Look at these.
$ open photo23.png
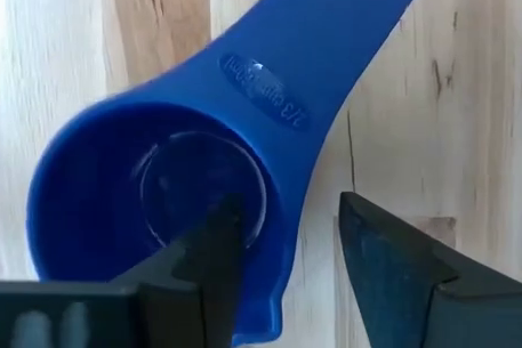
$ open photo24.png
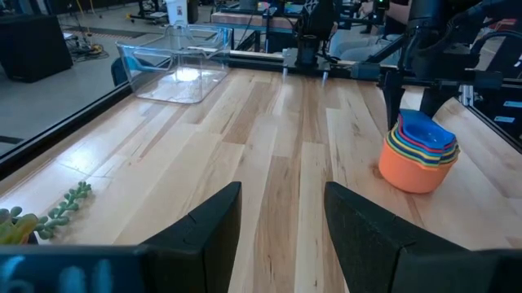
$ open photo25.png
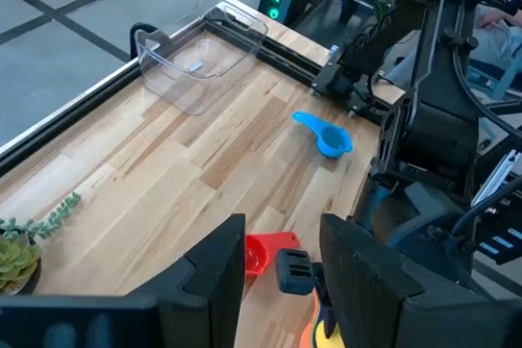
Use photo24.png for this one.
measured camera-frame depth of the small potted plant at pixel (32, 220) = 188 millimetres.
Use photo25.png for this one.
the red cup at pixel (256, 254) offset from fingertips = Left by 11 millimetres, down by 243 millimetres, forward by 349 millimetres.
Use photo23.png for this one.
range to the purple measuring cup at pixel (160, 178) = 139 millimetres.
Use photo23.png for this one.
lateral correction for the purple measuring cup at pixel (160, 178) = Left by 49 millimetres.
